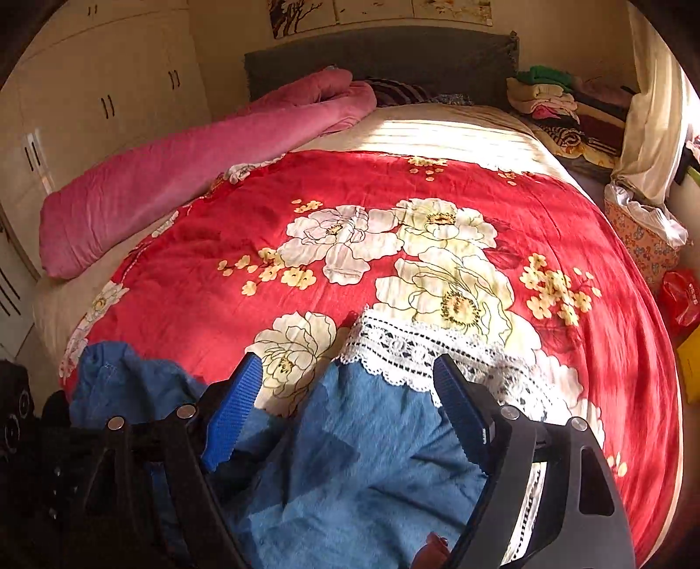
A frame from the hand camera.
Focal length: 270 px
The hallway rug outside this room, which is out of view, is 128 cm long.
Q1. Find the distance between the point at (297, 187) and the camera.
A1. 48.4 cm

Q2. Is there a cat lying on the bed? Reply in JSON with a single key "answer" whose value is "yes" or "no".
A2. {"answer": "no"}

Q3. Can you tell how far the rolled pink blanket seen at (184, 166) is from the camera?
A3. 54.8 cm

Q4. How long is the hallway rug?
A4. The hallway rug is 128 cm long.

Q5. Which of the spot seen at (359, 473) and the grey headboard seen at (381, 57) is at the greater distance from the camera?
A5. the grey headboard

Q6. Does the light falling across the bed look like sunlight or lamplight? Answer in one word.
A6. Sunlight

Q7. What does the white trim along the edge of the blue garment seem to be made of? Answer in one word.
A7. Lace

